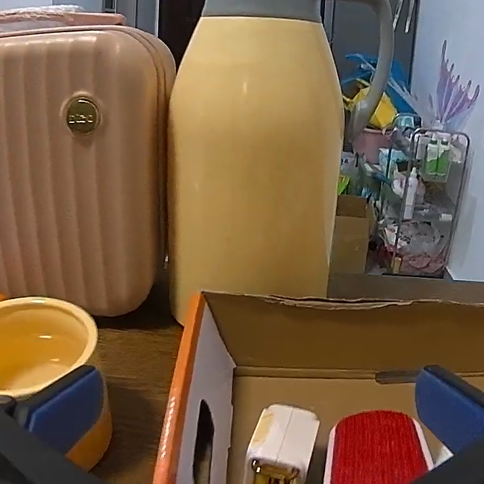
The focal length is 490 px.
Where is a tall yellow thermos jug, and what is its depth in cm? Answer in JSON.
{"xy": [257, 125], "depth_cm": 33.1}
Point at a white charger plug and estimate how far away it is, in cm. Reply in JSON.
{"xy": [281, 451], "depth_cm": 23.9}
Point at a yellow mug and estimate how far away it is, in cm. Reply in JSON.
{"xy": [26, 361], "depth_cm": 29.2}
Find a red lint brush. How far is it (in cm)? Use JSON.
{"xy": [376, 456], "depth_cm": 22.8}
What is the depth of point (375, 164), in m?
2.401
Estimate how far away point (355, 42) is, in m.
2.683
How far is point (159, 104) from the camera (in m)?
0.351
